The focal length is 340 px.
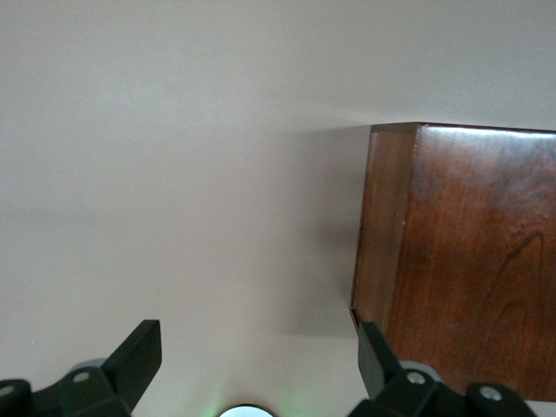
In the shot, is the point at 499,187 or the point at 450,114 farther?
the point at 450,114

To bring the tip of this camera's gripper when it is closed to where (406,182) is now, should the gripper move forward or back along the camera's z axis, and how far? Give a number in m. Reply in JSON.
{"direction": "forward", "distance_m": 0.223}

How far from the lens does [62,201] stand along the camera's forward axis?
607 millimetres

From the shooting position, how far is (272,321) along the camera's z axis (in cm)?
65.5

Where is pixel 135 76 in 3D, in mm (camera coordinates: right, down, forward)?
(-241, -226, 556)

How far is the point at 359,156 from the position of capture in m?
0.579

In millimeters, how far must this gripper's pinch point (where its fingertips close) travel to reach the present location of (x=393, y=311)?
296

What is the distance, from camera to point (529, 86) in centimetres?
54.8

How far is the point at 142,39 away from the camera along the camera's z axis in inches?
21.36

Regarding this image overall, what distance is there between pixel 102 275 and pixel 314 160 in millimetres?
456

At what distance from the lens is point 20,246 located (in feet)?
2.062

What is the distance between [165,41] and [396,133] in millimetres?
395

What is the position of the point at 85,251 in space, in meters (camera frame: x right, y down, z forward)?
(-0.367, 0.074, 0.629)

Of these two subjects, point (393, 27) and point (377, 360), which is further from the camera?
point (393, 27)

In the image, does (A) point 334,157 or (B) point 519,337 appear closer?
(B) point 519,337

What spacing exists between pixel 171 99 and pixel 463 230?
0.481 meters

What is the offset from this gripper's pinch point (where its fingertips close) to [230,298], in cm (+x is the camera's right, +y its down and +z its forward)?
(-8.6, 10.3, 48.1)

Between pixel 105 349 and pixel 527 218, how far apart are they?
29.67 inches

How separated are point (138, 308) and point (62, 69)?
445 mm

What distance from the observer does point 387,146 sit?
1.536 ft

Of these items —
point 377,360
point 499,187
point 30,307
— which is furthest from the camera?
point 30,307

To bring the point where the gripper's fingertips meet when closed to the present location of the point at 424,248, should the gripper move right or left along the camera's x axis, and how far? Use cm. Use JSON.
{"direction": "right", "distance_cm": 17.9}

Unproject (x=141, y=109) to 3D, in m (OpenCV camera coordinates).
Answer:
(-0.236, -0.175, 0.568)

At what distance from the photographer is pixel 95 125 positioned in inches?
22.64

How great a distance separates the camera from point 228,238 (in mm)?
617

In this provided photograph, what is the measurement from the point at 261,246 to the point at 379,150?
26.4 centimetres

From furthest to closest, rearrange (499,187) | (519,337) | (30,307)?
(30,307) > (519,337) > (499,187)
